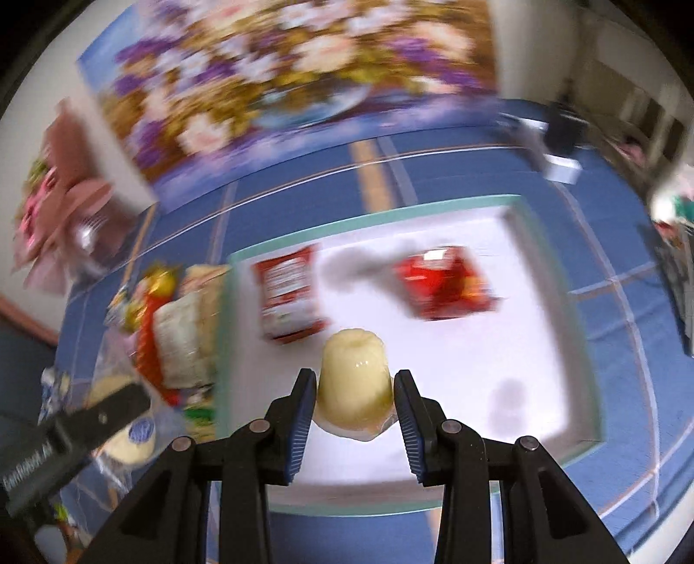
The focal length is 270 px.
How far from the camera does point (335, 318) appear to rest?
0.22 m

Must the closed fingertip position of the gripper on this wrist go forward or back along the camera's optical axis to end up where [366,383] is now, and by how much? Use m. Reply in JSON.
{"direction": "back", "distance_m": 0.024}

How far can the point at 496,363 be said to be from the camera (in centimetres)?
17.4

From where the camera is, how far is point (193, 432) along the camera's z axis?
185mm

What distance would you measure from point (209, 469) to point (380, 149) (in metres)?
0.36

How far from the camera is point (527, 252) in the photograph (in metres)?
0.20

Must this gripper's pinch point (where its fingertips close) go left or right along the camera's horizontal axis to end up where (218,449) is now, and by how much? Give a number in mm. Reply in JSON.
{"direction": "left", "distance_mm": 43}

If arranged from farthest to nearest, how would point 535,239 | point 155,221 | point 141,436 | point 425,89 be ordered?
1. point 155,221
2. point 425,89
3. point 535,239
4. point 141,436

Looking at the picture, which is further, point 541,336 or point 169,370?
point 169,370

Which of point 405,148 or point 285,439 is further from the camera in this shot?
point 405,148

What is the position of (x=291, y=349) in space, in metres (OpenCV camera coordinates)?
(-0.050, 0.038, 0.215)

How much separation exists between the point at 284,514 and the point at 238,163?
431 mm

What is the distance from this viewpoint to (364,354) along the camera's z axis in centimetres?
11.2

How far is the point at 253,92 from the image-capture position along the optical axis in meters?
0.25

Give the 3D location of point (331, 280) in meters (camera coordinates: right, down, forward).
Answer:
(-0.017, -0.020, 0.234)

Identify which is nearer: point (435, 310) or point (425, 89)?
point (435, 310)

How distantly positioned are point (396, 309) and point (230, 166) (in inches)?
12.85

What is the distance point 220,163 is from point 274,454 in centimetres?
40.2

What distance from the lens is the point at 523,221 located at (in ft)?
0.65

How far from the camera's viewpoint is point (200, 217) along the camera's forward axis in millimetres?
337

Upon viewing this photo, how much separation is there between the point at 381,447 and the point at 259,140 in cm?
39.0

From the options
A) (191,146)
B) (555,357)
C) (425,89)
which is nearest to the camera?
(555,357)

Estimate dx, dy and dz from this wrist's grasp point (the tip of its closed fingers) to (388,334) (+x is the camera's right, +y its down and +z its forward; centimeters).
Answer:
(2.8, -1.3, 7.3)

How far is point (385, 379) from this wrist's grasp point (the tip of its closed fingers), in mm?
24

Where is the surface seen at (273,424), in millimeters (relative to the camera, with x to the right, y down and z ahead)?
(-25, 39, 77)

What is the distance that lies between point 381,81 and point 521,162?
20.7 centimetres

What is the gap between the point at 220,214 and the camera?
0.32 meters
